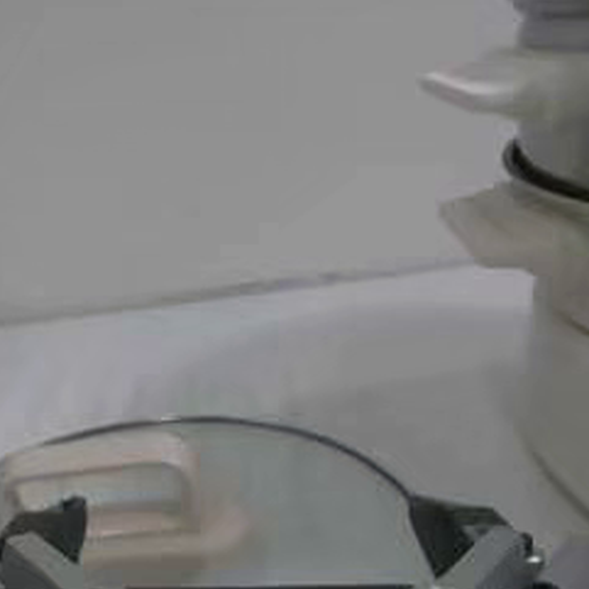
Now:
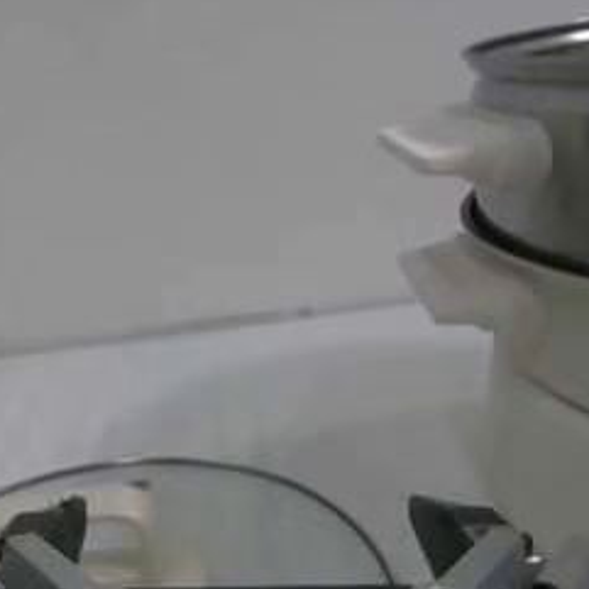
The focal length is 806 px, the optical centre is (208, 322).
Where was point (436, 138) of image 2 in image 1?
[483, 76]
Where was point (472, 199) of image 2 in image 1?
[515, 146]
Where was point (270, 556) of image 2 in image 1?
[306, 508]
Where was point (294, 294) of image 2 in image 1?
[321, 257]
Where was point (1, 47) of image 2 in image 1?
[25, 7]
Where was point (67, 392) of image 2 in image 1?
[94, 354]
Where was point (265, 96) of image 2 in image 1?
[292, 55]
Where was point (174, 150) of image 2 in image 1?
[200, 111]
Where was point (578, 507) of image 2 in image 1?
out of view
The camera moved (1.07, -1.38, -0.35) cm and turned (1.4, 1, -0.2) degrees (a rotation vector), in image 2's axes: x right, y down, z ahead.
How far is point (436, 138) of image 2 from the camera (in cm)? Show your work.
In image 1: (483, 76)
Lens distortion: small
Corrected for the turn = (483, 76) rotated by (-1.4, -1, 0.2) degrees = (466, 100)
Shift in y = 100 − 138 = -38 px
Pixels from centre = 100 − 322 = -222 px
Depth = (focal length × move down − pixels from centre × move ahead) / shift = (806 × (-1.38) − (-222) × (-0.35)) / (-38) = (-1112.28 − 77.7) / (-38) = -1189.98 / (-38) = 31.3 cm
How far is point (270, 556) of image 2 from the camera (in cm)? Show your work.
In image 1: (306, 508)
Lens distortion: small
Corrected for the turn = (306, 508) rotated by (-1.4, -1, 0.2) degrees = (292, 529)
Shift in y = 529 − 556 = -27 px
Pixels from centre = 529 − 322 = 207 px
Depth = (focal length × move down − pixels from centre × move ahead) / shift = (806 × (-1.38) − 207 × (-0.35)) / (-27) = (-1112.28 − (-72.45)) / (-27) = -1039.83 / (-27) = 38.5 cm
